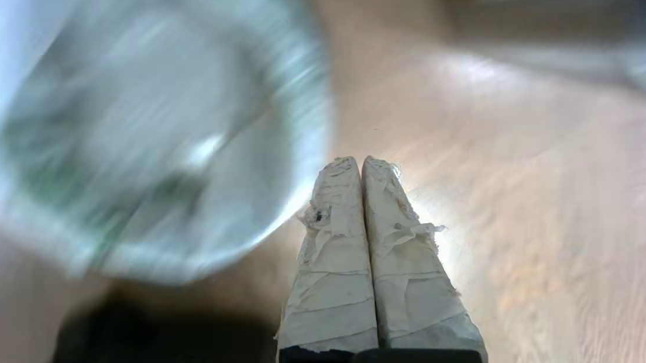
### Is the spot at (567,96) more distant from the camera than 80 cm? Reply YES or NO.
NO

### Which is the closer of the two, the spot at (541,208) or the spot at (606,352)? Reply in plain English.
The spot at (541,208) is closer.

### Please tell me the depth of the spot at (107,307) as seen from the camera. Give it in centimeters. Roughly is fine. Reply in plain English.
64 cm from the camera.

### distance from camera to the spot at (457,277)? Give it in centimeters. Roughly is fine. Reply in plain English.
Its depth is about 64 cm.

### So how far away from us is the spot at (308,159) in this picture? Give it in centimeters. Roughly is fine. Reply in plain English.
Depth: 56 cm.

